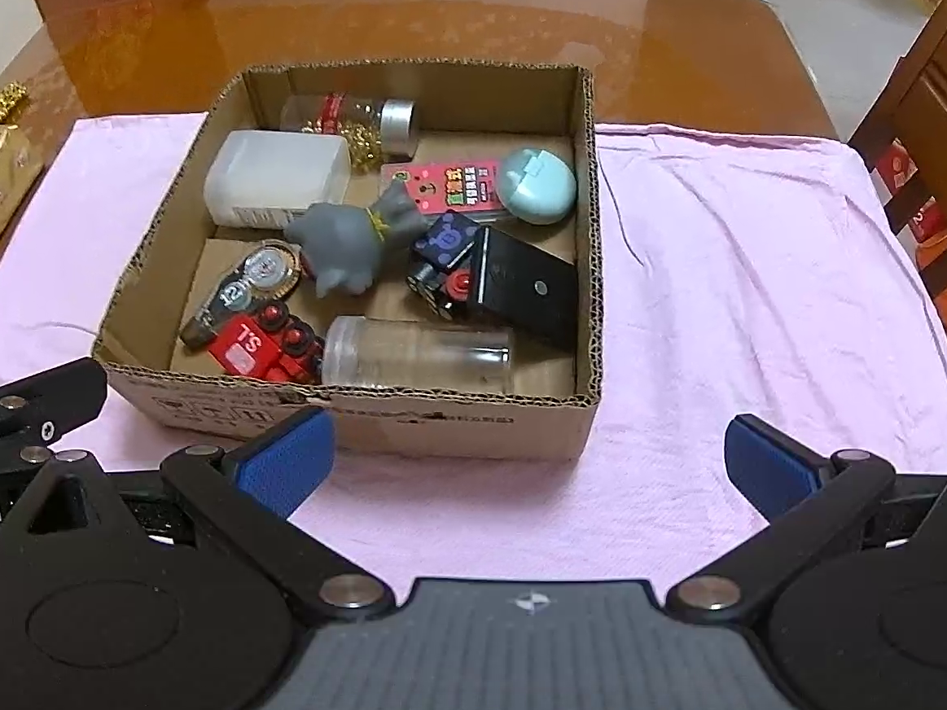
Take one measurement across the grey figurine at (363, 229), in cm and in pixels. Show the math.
Physical span ≈ 6.9 cm
Endpoints: (307, 271), (409, 197)
Span in the image = √((409 − 307)² + (271 − 197)²) = 126 px
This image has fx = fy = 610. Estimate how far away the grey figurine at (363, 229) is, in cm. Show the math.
Depth = focal length × physical span ÷ span in the image = 610 × 6.9 ÷ 126 = 33.4 cm
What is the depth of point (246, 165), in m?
0.350
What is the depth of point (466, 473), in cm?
30.4
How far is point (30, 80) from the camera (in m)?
0.509
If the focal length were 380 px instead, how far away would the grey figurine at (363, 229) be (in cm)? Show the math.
Depth = focal length × physical span ÷ span in the image = 380 × 6.9 ÷ 126 = 20.8 cm
